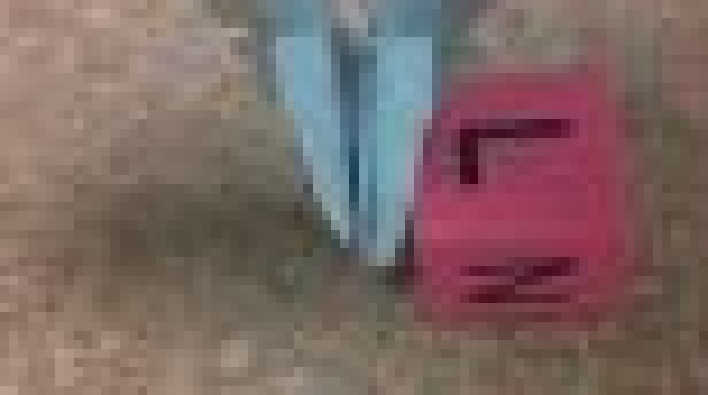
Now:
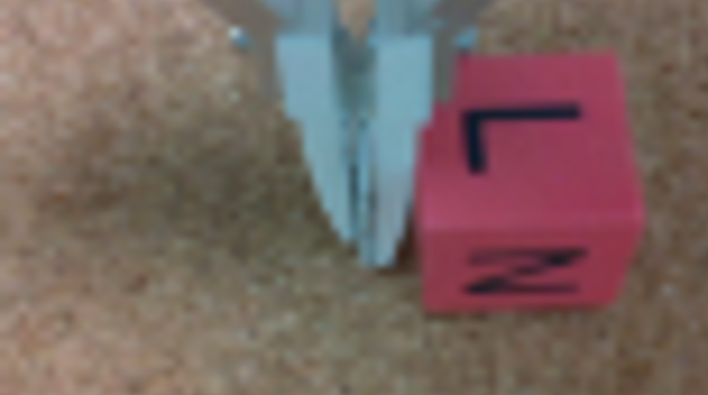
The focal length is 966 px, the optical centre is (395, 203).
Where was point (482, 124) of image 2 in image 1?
moved
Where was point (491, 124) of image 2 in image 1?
moved
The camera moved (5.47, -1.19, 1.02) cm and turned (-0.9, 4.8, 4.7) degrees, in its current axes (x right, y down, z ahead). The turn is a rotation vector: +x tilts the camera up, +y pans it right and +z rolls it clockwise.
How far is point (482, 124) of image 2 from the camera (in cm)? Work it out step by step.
Match in image 1: it moved, so can't triangulate
Depth ~ 17.2 cm
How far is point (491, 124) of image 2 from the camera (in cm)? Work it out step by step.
Match in image 1: it moved, so can't triangulate
Depth ~ 17.2 cm
